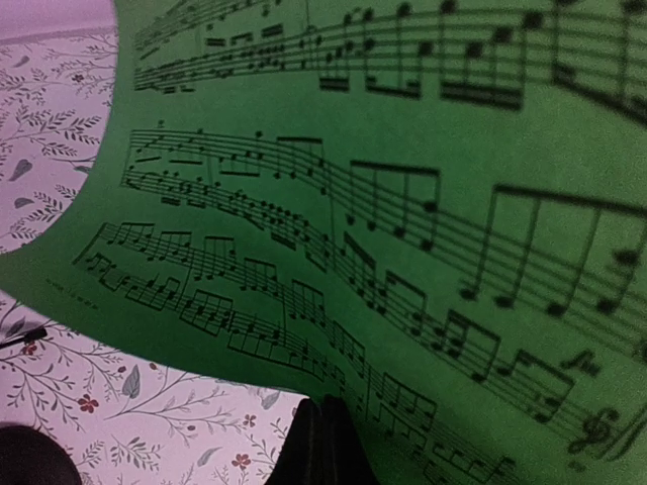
### What is the depth value of pixel <47, 351>?
A: 0.235 m
B: 0.432 m
A: 0.235 m

### Can you measure pixel <69, 176> to pixel <137, 414>?
A: 0.131 m
B: 0.932 m
C: 0.252 m
D: 0.485 m
C: 0.252 m

### Looking at this photo, what's the depth of pixel <20, 201>?
A: 0.154 m
B: 0.056 m
C: 0.093 m
D: 0.257 m
D: 0.257 m

### distance camera pixel <70, 439>
A: 0.067 m
B: 0.038 m
C: 0.121 m
D: 0.218 m
D: 0.218 m

